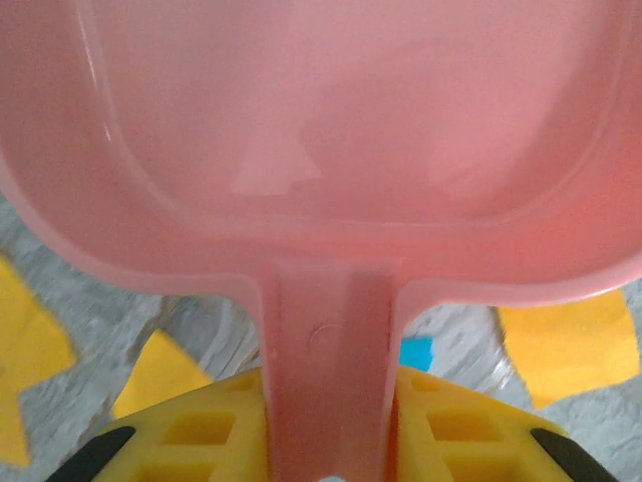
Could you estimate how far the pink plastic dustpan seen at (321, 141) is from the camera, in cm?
Approx. 9.3 cm
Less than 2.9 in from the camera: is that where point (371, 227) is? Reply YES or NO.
NO
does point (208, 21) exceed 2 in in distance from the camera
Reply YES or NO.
YES
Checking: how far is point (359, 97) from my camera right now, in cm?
Approx. 9.1 cm
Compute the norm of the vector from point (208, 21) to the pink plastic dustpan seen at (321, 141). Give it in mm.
Approx. 37 mm
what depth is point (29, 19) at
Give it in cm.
Approx. 8.2 cm
